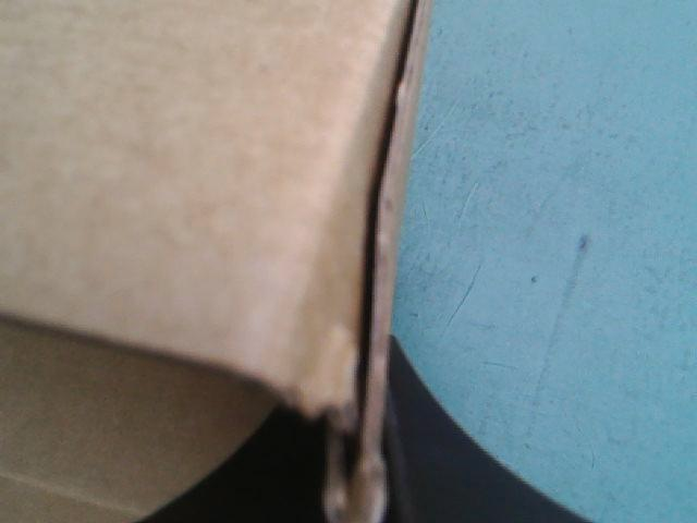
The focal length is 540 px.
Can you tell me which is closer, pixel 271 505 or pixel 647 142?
pixel 271 505

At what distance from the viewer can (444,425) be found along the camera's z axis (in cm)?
8.4

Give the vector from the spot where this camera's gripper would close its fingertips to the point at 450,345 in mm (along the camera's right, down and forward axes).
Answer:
(59, 32, 192)

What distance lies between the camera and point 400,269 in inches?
12.87

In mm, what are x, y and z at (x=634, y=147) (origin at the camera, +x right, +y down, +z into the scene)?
(178, -55, 336)

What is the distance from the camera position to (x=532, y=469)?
297mm

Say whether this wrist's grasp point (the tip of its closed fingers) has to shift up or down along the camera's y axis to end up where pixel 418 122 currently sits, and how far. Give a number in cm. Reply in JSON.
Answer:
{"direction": "up", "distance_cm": 10.6}

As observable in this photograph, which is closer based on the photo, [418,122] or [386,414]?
[386,414]

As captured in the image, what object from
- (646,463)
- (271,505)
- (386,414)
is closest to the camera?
(271,505)

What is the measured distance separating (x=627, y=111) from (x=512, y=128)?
7.2cm

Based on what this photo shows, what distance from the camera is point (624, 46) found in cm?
35.3

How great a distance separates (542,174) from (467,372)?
0.130 metres

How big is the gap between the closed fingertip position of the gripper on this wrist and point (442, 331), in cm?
20.3

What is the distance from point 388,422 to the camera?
0.085 metres

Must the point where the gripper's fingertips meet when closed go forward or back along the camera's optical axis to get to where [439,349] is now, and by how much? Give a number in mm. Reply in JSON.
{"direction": "forward", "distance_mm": 192}

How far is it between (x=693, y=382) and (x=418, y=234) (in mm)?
172

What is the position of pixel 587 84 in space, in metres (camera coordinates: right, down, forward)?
(0.154, -0.097, 0.348)

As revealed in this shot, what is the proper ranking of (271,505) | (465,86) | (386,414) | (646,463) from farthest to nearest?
(465,86), (646,463), (386,414), (271,505)

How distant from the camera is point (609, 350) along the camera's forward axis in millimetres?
308

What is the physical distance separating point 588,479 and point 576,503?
0.014m

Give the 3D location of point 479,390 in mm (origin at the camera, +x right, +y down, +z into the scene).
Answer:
(75, 88, 307)

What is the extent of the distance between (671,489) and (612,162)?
18.7cm

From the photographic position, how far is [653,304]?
313 millimetres

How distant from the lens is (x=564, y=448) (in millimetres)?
298

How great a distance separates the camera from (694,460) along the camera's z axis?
0.293 m

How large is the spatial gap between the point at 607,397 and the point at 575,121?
0.548 ft

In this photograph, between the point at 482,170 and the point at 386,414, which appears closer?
the point at 386,414
